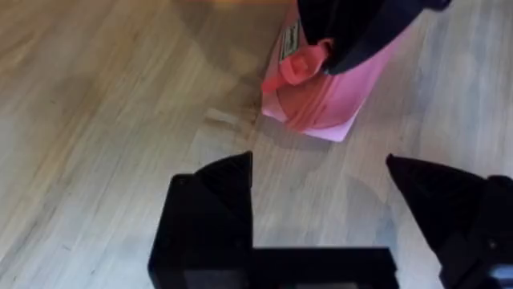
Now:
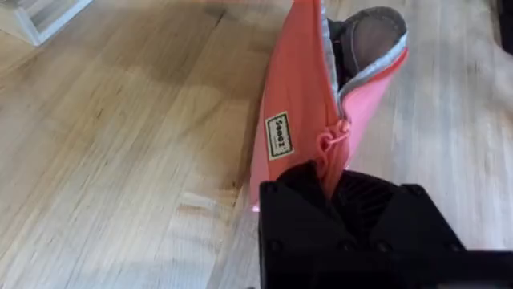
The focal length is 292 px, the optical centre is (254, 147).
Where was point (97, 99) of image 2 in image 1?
[134, 22]
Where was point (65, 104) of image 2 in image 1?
[107, 26]
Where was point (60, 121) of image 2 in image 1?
[103, 41]
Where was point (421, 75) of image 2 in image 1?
[458, 6]
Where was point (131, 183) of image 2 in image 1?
[163, 97]
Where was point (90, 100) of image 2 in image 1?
[129, 23]
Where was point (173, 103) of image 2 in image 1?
[202, 28]
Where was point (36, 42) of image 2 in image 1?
out of view
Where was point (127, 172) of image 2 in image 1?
[161, 87]
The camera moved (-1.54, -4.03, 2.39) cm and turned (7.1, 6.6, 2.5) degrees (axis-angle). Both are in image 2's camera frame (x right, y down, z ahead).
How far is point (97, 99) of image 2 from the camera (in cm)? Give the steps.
In image 1: (134, 22)
Lens distortion: small
Without the rotation = (134, 22) rotated by (-7.1, -6.6, -2.5) degrees = (94, 63)
Disparity in y = 63 - 99 = -36 px
Pixels from centre = 63 - 147 = -84 px
Depth = (focal length * move down - pixels from centre * move ahead) / disparity = (292 * (-4.03) - (-84) * 2.39) / (-36) = (-1176.76 - (-200.76)) / (-36) = -976 / (-36) = 27.1 cm
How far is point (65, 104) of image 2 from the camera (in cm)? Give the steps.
In image 1: (107, 26)
Lens distortion: small
Without the rotation = (107, 26) rotated by (-7.1, -6.6, -2.5) degrees = (65, 67)
Disparity in y = 67 - 104 = -37 px
Pixels from centre = 67 - 147 = -80 px
Depth = (focal length * move down - pixels from centre * move ahead) / disparity = (292 * (-4.03) - (-80) * 2.39) / (-37) = (-1176.76 - (-191.2)) / (-37) = -985.56 / (-37) = 26.6 cm
